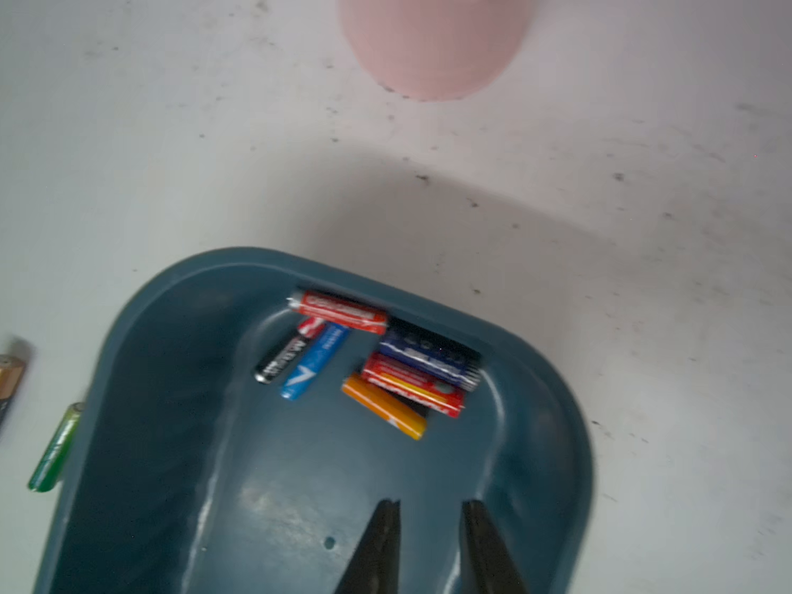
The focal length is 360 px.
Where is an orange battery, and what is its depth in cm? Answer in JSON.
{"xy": [384, 411], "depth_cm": 16.8}
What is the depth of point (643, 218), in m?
0.17
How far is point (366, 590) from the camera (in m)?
0.07
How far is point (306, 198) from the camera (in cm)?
17.0
